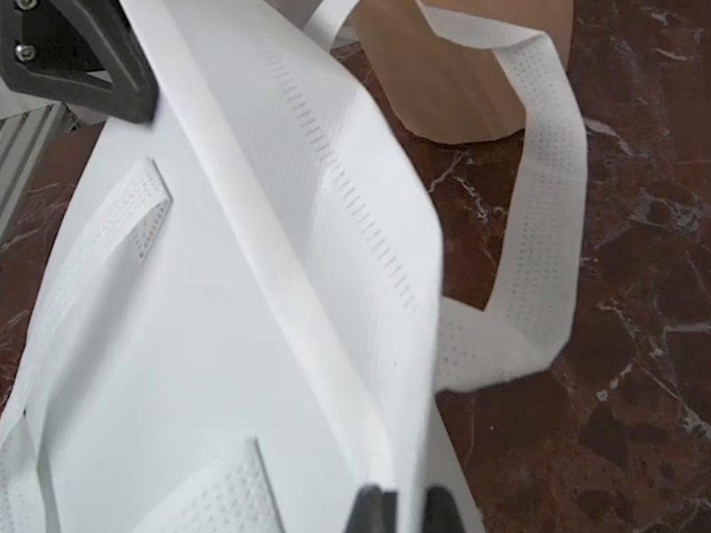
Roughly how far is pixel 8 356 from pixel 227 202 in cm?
41.9

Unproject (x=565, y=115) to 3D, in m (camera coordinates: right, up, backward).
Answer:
(0.065, 0.043, -0.174)

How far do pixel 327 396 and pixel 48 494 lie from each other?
0.151m

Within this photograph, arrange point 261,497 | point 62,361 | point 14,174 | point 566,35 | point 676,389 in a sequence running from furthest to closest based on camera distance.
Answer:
point 14,174 → point 566,35 → point 676,389 → point 62,361 → point 261,497

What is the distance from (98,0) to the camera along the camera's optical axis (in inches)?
8.21

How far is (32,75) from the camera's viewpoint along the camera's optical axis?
0.771 ft

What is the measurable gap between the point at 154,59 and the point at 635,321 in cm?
30.0

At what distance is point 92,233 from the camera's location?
0.215 m

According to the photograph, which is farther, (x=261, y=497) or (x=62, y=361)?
(x=62, y=361)

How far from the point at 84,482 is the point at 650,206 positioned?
35.6 cm

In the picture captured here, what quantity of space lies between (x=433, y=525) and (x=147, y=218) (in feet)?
0.473

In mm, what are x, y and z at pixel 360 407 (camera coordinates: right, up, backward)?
(1, -22, -108)

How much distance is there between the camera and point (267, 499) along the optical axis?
0.137 m

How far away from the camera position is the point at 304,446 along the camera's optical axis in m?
0.131

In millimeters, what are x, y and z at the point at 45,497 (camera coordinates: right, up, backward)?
(-101, -69, -220)

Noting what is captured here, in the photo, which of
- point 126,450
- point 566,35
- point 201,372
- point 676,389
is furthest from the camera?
point 566,35

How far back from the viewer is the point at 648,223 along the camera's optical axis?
15.22 inches

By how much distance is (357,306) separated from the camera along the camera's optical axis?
122 millimetres

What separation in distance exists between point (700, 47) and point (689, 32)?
1.03 inches

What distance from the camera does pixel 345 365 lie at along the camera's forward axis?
11.5cm

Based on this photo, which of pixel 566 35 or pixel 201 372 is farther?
pixel 566 35

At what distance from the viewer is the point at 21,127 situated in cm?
71.3

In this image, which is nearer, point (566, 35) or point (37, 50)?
point (37, 50)
